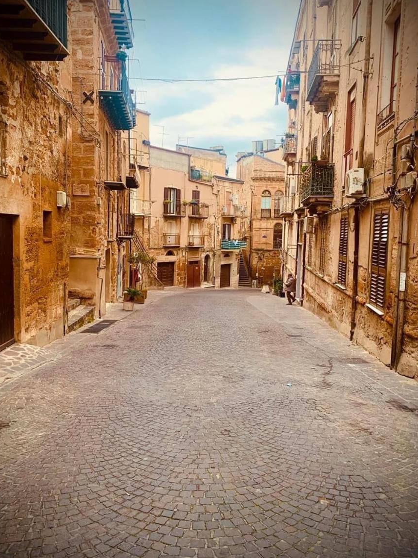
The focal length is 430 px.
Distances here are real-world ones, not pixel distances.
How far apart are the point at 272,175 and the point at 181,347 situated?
3854 cm

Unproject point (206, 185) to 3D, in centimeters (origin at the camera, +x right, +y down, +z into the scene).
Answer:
(-25, -861, 3939)

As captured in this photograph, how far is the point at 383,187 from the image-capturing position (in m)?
9.15

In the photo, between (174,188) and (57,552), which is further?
(174,188)

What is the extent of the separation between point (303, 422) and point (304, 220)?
53.3ft

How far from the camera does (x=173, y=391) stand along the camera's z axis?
6.67 metres

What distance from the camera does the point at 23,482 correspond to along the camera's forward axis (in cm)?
398

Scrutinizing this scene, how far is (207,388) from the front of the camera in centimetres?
681

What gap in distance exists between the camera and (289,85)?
2617cm

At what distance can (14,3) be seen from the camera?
6125mm

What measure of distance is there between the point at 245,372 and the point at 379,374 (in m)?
2.42

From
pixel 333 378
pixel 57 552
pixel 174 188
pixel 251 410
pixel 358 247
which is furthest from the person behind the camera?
pixel 174 188

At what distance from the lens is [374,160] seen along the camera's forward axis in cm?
983

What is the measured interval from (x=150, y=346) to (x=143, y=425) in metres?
4.75

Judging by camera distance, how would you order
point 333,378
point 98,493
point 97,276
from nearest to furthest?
point 98,493 → point 333,378 → point 97,276

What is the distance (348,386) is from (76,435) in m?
4.41

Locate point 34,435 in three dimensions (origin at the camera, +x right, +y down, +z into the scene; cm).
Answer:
(-203, 181, 498)

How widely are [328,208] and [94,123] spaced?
28.9 ft

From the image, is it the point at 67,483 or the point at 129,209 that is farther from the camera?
the point at 129,209

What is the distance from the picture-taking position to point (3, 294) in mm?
7933

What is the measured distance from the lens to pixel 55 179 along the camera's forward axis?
34.2 ft

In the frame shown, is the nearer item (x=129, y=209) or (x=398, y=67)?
(x=398, y=67)

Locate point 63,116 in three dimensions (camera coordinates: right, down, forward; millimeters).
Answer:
(-3718, -4151, 10885)
